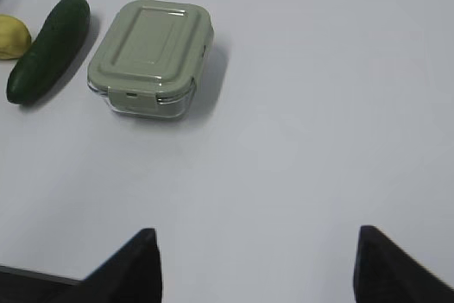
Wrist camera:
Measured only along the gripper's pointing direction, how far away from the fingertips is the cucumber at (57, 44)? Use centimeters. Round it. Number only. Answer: 38
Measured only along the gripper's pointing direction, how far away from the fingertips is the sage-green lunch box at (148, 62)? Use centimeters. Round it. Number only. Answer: 32
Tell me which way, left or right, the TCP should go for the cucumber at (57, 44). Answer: left
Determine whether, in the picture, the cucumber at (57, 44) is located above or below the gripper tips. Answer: above
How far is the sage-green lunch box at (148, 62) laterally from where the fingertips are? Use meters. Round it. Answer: left by 0.10
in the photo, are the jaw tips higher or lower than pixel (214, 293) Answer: higher
